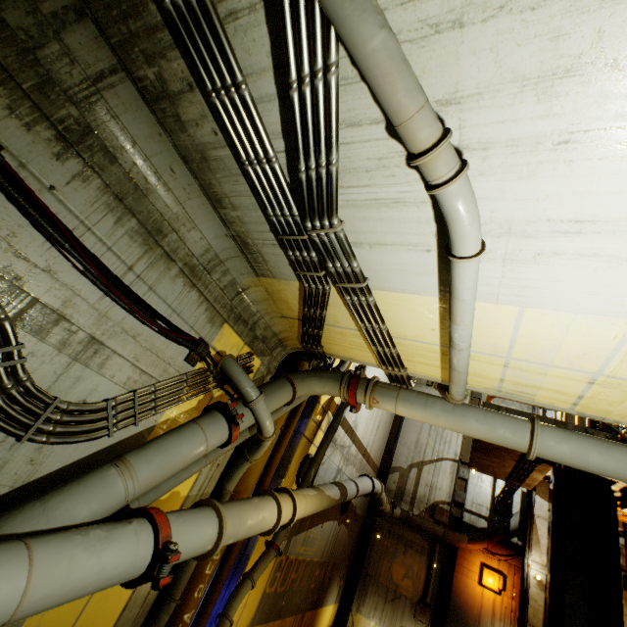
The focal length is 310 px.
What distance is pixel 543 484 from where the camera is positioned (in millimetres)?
11344

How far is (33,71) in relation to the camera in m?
2.68

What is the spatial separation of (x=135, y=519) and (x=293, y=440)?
5172mm

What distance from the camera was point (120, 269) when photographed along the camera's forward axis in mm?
3527

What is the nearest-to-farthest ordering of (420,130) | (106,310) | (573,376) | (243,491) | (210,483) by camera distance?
(420,130)
(106,310)
(573,376)
(210,483)
(243,491)

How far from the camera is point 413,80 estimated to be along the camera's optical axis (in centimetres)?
191

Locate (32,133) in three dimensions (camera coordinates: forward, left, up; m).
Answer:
(2.73, 2.45, 1.57)

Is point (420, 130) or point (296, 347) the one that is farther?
point (296, 347)

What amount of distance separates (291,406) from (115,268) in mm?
4199

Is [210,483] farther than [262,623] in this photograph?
No

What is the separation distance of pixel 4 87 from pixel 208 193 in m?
1.80

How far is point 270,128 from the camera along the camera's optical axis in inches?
109

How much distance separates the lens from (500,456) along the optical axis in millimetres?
9648

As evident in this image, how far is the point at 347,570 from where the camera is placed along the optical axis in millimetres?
13305

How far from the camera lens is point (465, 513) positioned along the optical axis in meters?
13.6

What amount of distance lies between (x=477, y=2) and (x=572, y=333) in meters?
3.02

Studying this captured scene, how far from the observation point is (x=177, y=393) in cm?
436

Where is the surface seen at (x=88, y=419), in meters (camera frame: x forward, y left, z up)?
(3.39, 2.43, -1.15)

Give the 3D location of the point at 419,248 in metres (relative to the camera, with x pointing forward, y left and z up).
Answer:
(3.16, -1.07, 0.66)

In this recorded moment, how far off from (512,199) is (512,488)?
13.1 m

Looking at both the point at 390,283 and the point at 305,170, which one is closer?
the point at 305,170

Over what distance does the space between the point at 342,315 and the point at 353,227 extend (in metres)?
1.79

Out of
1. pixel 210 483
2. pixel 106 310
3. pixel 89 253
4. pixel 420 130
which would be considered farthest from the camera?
pixel 210 483
